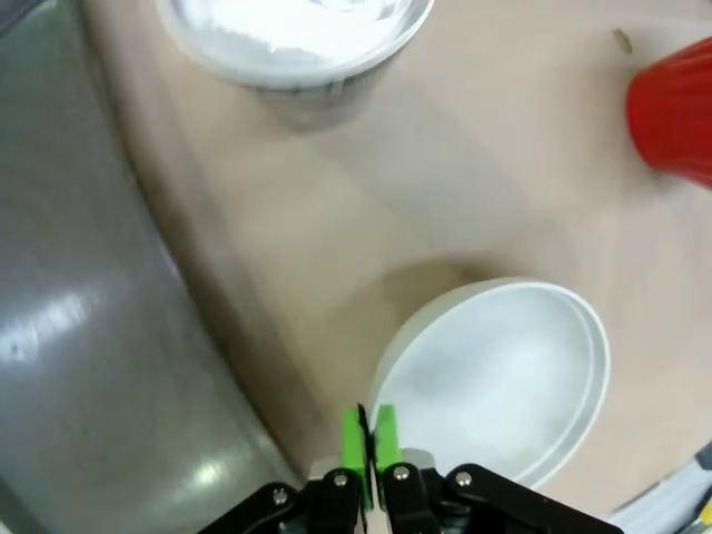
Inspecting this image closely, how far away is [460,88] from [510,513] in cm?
16.7

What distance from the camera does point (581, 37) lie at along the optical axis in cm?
16.5

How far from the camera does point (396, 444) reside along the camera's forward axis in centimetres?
11.1

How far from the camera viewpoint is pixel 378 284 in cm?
18.8

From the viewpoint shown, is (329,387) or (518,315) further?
(329,387)

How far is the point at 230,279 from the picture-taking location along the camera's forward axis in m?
0.176

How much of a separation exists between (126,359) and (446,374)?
0.152 m

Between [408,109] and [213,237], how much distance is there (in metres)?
0.103

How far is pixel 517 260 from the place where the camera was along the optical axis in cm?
19.7

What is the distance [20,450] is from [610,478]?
18.58 inches

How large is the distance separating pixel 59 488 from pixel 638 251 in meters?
0.411

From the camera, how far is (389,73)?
0.160 meters

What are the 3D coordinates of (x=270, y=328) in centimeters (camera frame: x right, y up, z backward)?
(-3.6, -2.5, -18.7)

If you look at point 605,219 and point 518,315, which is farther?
point 605,219

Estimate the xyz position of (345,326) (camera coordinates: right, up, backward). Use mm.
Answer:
(-1, -24, -192)

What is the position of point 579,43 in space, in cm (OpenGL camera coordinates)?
(12.5, 12.5, -16.6)

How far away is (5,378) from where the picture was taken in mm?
167

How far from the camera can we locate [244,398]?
0.196 meters

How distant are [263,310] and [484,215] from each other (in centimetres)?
11.5

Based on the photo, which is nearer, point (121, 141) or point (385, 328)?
point (121, 141)

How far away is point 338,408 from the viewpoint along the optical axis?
20.6cm
